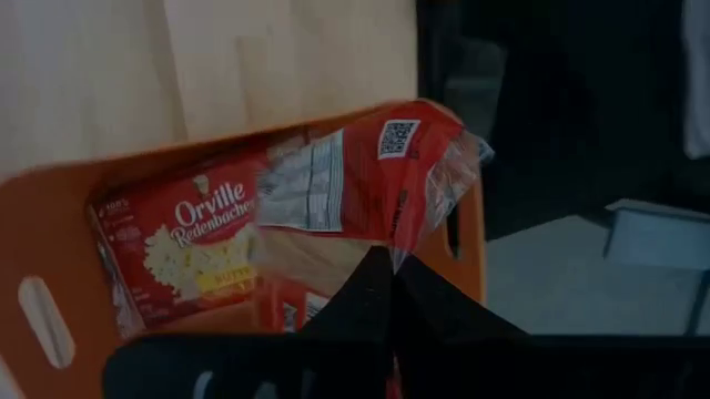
Operator: When you look at this photo, can you tell me which of the two, the cream-yellow logo at (190,239) or the narrow red popcorn bag at (355,176), is positioned farther away from the camera that took it?
a) the narrow red popcorn bag
b) the cream-yellow logo
Robot: b
Operator: In this photo, does pixel (57,335) lie less than 8.7 cm from the point the shot was taken from?
a) No
b) Yes
Robot: a
Operator: Give me the depth of pixel (124,75).
a) 53.9 cm
b) 26.0 cm
c) 6.1 cm
d) 12.6 cm
Robot: b
Operator: So how far away from us is pixel (262,45) in this picture?
a) 7.0 cm
b) 14.0 cm
c) 55.8 cm
d) 27.9 cm
Robot: d
Operator: camera distance: pixel (521,282) less than pixel (295,20)?
a) No
b) Yes
Robot: a
Operator: How far from the camera would you say pixel (179,223) is?
a) 24.6 cm
b) 37.9 cm
Robot: a
